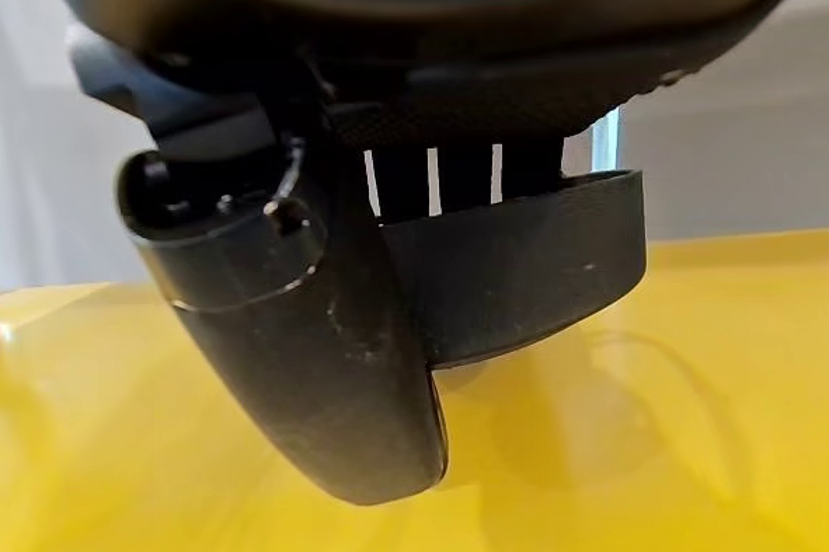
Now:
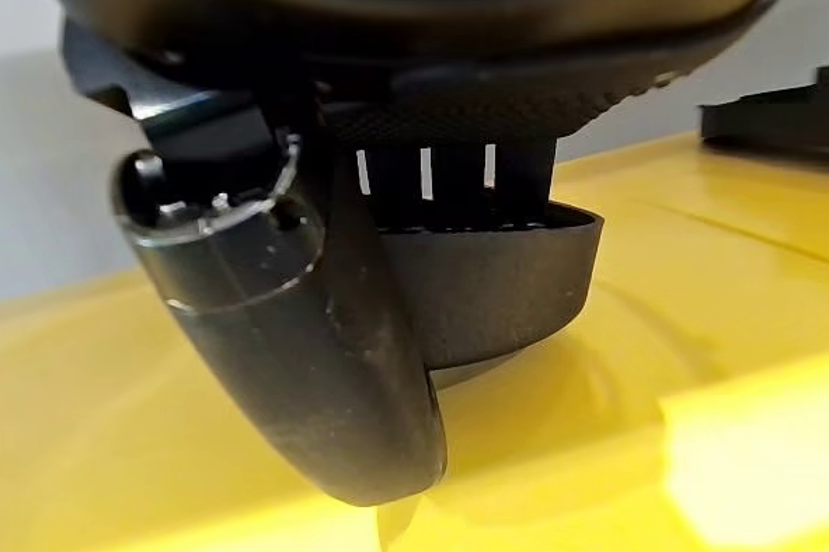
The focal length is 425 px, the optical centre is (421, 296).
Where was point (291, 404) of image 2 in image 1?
on the gripper
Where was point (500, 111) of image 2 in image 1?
on the gripper
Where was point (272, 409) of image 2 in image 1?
on the gripper
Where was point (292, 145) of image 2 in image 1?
on the gripper
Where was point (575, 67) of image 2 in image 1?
on the gripper
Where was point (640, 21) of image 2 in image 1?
on the gripper
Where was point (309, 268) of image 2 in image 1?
on the gripper
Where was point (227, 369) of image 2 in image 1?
on the gripper
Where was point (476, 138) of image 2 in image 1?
on the gripper
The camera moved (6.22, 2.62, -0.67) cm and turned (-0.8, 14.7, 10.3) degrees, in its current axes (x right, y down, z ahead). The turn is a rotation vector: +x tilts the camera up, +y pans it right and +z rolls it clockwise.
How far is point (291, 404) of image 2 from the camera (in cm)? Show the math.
In image 1: it moves with the camera, so can't triangulate
Estimated depth: about 6.4 cm
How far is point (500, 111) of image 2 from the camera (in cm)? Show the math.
In image 1: it moves with the camera, so can't triangulate
Estimated depth: about 6.4 cm
